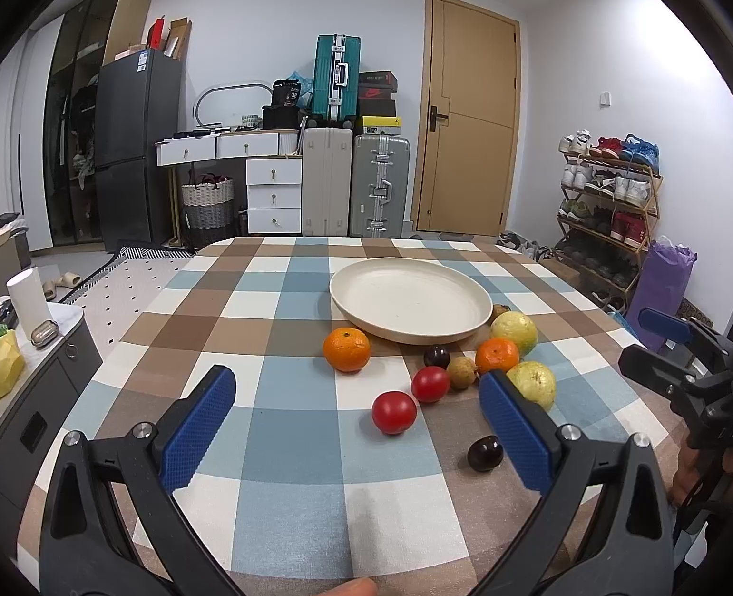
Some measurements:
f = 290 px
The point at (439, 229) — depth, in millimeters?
About 2986mm.
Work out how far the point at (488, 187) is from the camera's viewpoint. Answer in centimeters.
Somewhere near 283.5cm.
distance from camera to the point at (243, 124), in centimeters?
It's roughly 189.1cm from the lens.
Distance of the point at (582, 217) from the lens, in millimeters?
Roughly 1351mm from the viewpoint.
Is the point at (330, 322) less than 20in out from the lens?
yes
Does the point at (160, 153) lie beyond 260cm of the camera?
no
